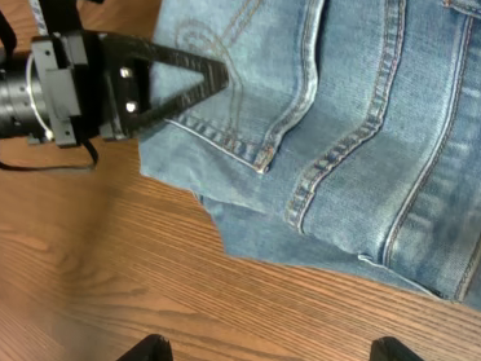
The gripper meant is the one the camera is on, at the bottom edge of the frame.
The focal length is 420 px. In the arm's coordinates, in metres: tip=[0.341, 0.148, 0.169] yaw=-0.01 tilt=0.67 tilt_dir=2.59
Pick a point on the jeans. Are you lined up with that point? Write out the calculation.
Jeans: pixel (427, 115)
Where the gripper would land if it went straight down: (439, 241)
Error right in the picture ≈ -0.011 m
Error up in the picture ≈ 0.070 m
Picture right, in the arm's axes = (cos(yaw), sin(yaw)) = (cos(-0.01), sin(-0.01)) = (1.000, -0.010)
Picture up, in the arm's axes = (-sin(yaw), cos(yaw)) = (0.010, 1.000)
Move = error right · picture right + error up · picture up = -0.011 · (1.000, -0.010) + 0.070 · (0.010, 1.000) = (-0.010, 0.070) m
Target = tip + move = (0.341, 0.148) + (-0.010, 0.070) = (0.331, 0.218) m
Length of the move = √((-0.010)² + 0.070²) = 0.071 m
Lined up (within 0.02 m)? 0.071 ≥ 0.02, so no
